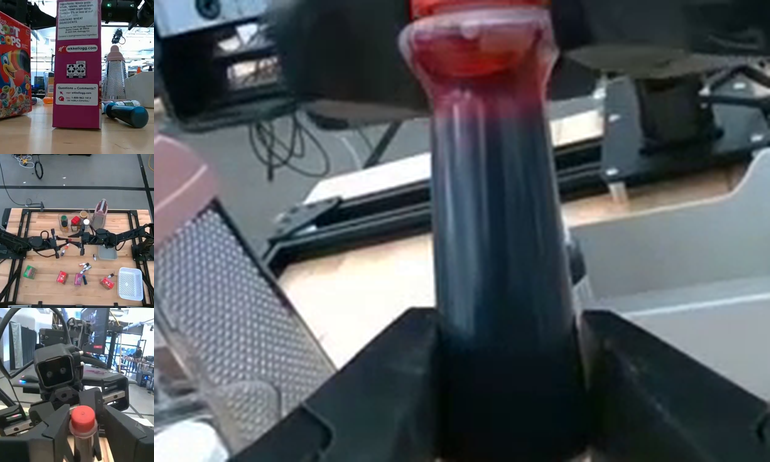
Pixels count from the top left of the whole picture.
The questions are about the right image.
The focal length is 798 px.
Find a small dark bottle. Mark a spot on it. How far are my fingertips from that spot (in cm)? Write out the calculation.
Where the fingertips would meet: at (514, 352), depth ≈ 11.0 cm
Small dark bottle: at (503, 256), depth ≈ 9.7 cm
Forward = object depth − fingertip depth = 9.7 − 11.0 = -1.3 cm
Right of the fingertips ≈ -0.2 cm
Down from the fingertips ≈ -1.4 cm
Total distance = √(forward² + right² + down²) = √((-1.3)² + (-0.2)² + (-1.4)²) = 1.9 cm
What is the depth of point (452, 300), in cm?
9.9
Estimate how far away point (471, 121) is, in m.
0.10
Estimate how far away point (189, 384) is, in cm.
37.6
